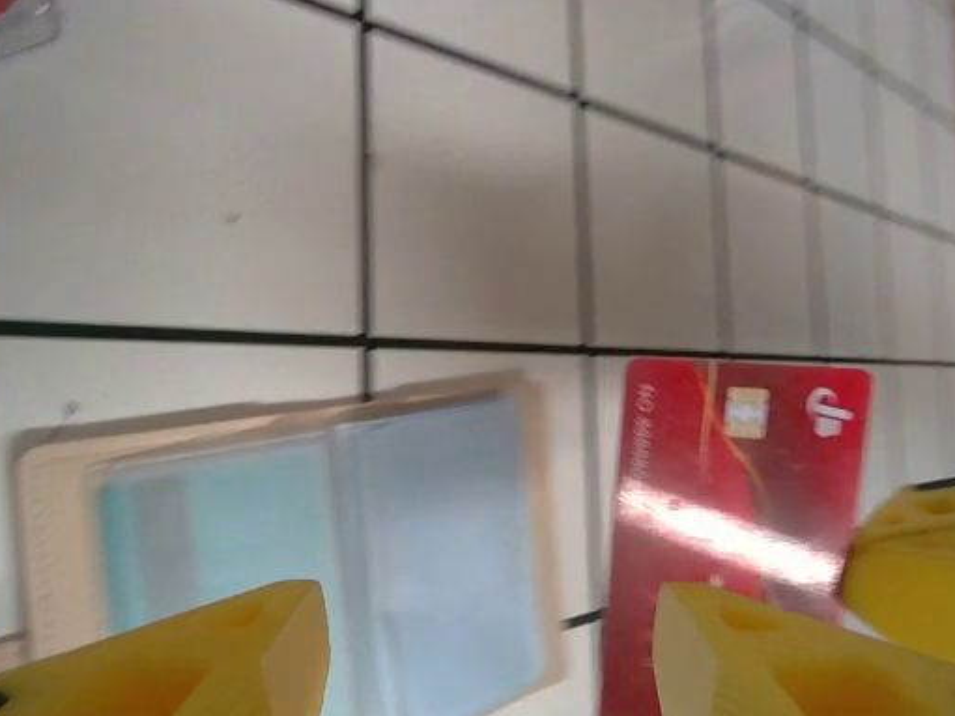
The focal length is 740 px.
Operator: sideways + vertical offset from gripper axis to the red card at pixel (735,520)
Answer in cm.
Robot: 5.3 right; 3.2 down
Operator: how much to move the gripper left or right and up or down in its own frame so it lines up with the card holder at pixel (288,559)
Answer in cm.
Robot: 5.1 left; 6.2 down
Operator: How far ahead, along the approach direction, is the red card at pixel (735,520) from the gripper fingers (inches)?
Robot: 2.2
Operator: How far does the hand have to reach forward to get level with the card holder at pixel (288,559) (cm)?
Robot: 7.7
